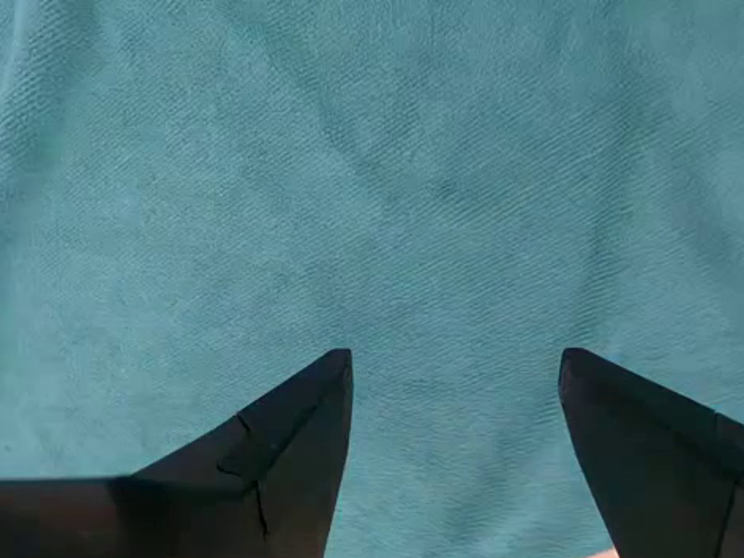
In gripper-forward terms, how far away is the cloth at column 452, row 187 from the tips (inches)?
1.7 inches
Up or down, in the image from the gripper's camera, to point the fingers at the cloth at column 452, row 187?
up
